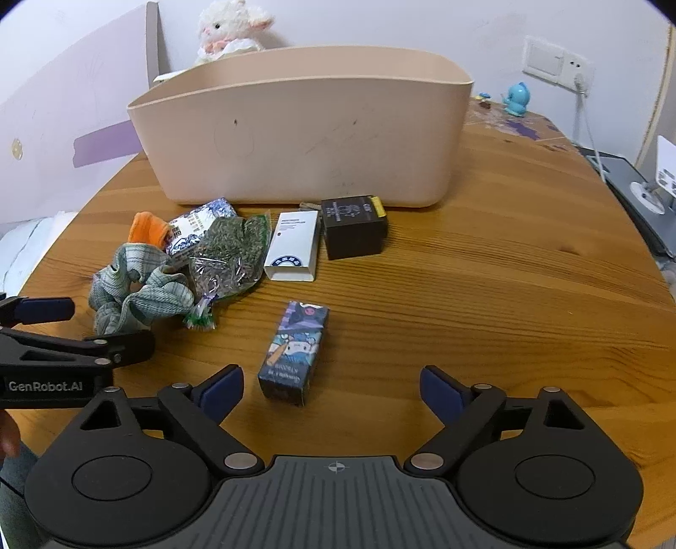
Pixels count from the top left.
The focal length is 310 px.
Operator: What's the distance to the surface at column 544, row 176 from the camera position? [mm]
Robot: Its depth is about 316 millimeters.
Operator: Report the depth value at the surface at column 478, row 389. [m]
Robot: It's about 0.093 meters away.
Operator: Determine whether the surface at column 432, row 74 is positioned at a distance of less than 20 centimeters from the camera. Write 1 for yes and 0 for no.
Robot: 0
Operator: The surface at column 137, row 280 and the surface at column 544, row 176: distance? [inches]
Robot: Roughly 17.5 inches.
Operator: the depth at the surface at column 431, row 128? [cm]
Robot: 19.0 centimeters.
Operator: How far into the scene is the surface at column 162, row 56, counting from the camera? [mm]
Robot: Roughly 500 millimeters from the viewpoint.
